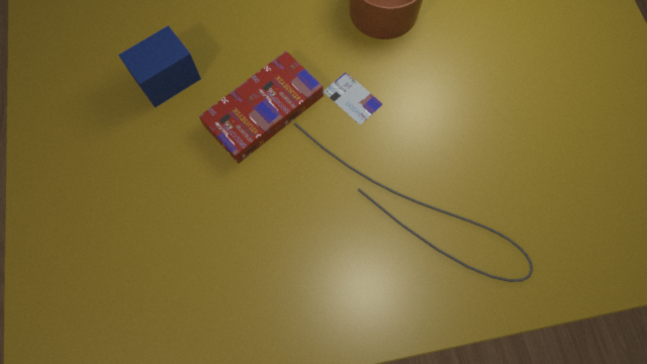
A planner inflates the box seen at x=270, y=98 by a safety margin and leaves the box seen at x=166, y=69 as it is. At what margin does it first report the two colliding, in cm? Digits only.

7.1

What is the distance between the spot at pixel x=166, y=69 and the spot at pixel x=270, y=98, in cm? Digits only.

16.3

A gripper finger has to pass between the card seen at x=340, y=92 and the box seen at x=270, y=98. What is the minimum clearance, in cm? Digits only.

0.6

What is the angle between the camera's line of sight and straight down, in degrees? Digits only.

21

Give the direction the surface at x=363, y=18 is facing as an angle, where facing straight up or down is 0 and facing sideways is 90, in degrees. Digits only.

88

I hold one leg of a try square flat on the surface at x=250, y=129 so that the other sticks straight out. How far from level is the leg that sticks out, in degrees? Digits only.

90

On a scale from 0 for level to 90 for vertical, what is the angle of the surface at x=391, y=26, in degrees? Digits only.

88

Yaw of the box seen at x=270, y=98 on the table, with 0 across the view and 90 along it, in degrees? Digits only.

42

